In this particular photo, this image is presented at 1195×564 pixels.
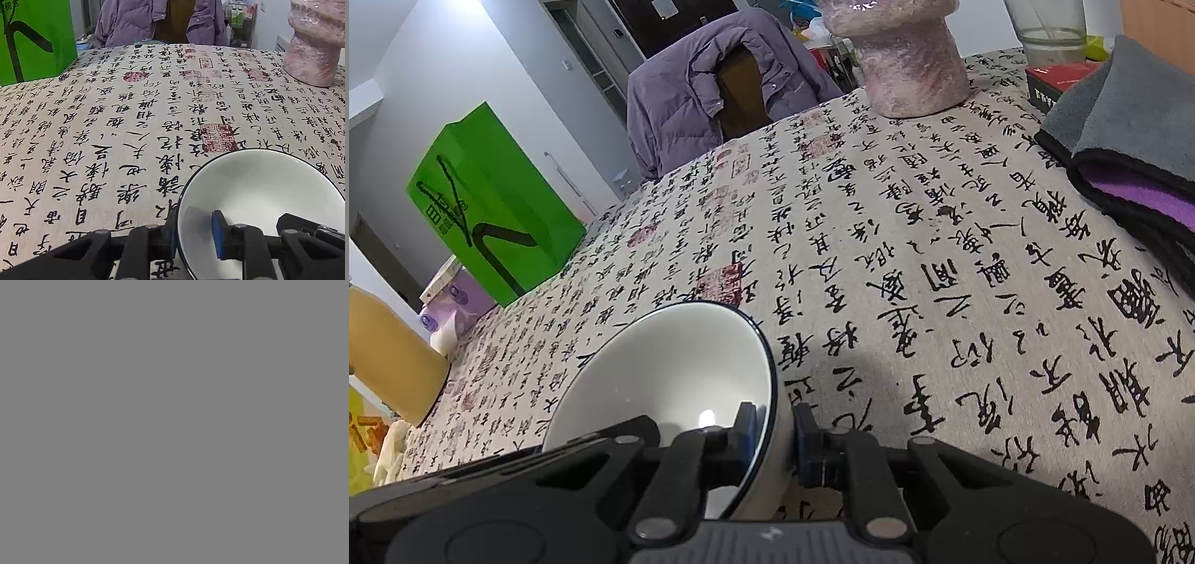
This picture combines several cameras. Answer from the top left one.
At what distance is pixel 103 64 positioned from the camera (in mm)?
423

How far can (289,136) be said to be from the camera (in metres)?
0.257

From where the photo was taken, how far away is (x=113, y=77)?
374mm

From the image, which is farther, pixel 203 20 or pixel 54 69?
pixel 203 20

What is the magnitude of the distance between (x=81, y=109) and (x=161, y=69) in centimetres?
16.1

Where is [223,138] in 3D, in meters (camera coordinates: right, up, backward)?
(0.057, 0.002, -0.254)

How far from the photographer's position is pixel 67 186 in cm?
20.8

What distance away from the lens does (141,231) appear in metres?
0.094

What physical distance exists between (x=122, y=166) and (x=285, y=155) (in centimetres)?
15.2

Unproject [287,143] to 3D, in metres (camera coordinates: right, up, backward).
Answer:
(0.135, -0.003, -0.248)

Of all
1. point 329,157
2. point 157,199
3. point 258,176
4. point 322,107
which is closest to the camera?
point 258,176

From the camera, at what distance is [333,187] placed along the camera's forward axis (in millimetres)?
127

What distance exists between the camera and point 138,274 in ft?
0.205

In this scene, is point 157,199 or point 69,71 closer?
point 157,199

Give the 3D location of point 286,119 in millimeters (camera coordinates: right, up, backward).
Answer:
(151, 30, -283)

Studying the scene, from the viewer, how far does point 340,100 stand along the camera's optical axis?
33.0 centimetres

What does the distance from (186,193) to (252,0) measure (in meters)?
2.027

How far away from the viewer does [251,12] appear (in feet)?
5.135

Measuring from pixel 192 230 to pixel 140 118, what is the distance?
183 mm

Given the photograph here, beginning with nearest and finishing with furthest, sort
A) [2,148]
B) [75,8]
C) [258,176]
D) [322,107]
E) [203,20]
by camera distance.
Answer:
[258,176] < [2,148] < [322,107] < [203,20] < [75,8]

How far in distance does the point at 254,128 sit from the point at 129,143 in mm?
148

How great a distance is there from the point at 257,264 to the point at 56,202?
0.191m

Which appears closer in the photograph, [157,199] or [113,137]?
[157,199]
